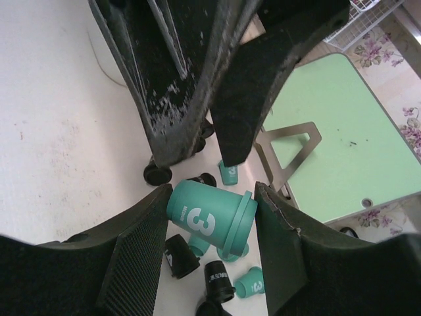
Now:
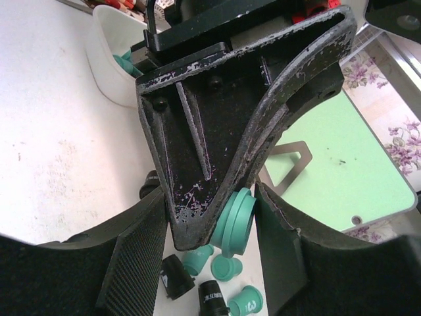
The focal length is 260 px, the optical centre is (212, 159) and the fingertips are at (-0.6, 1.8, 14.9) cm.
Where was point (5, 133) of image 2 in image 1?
[6, 112]
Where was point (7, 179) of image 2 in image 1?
[10, 157]
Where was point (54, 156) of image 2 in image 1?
[57, 135]
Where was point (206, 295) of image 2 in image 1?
[212, 275]
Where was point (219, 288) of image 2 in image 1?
[224, 268]
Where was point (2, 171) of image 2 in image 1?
[5, 150]
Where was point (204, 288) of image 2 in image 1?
[210, 268]
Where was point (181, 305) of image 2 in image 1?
[187, 284]
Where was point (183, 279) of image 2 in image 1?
[188, 258]
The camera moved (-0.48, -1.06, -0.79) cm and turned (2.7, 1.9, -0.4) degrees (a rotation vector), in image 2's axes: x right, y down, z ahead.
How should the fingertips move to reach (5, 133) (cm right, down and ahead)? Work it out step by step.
In image 1: (6, 112)
Lens distortion: small
Corrected for the turn = (6, 112) rotated by (-2.7, -1.9, 0.4) degrees = (-6, 122)
Parallax in x = -6 - 5 = -11 px
Pixels from centre = -6 - 212 = -218 px
Depth = (focal length · move right - pixels from centre · move ahead) / parallax = (260 · (-0.48) - (-218) · (-0.79)) / (-11) = (-124.8 - 172.22) / (-11) = -297.02 / (-11) = 27.0 cm
Right of the camera ≈ -21.9 cm
Down from the camera ≈ -2.8 cm
Offset = (right, down, depth) - fingertips = (-21.9, -2.8, 27.0) - (-0.6, 1.8, 14.9) = (-21.3, -4.6, 12.1) cm
Between the fingers? no
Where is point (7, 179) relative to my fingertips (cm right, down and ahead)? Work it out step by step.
In image 1: (10, 157)
Lens distortion: small, but there's too little parallax to triangulate reliably
Estimated depth ≈ 24.5 cm
Right of the camera ≈ -19.6 cm
Down from the camera ≈ 1.9 cm
Offset = (right, down, depth) - fingertips = (-19.6, 1.9, 24.5) - (-0.6, 1.8, 14.9) = (-19.0, 0.1, 9.6) cm
Between the fingers? no
